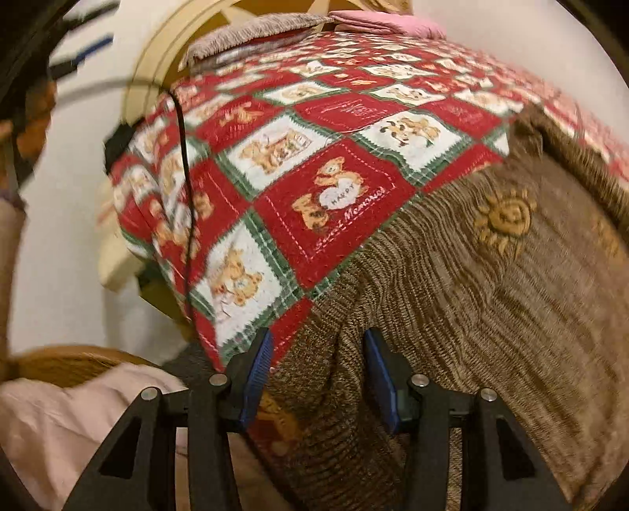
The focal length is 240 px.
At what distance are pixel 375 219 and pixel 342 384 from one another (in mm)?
92

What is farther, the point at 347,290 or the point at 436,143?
the point at 436,143

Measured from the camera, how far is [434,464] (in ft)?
0.13

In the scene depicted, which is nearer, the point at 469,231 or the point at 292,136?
the point at 469,231

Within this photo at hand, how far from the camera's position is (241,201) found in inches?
6.47

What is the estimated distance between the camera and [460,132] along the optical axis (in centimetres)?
16.6

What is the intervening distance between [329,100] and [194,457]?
0.29 metres

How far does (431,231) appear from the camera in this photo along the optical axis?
0.395 ft

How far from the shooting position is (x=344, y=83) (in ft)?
0.81

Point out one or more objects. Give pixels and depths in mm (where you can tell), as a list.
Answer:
- garment (452, 315): 102 mm
- yellow sun motif (505, 217)
- black cable (188, 188)

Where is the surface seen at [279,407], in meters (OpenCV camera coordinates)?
(-0.019, 0.068, 0.106)

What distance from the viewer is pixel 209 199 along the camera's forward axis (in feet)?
0.59

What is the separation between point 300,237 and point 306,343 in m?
0.06

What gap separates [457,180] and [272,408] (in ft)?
0.58

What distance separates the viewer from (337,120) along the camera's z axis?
0.616 feet

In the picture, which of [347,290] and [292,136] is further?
[292,136]

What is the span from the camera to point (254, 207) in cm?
15.8

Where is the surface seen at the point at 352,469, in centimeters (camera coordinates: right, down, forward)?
(1.5, 8.7, 7.9)
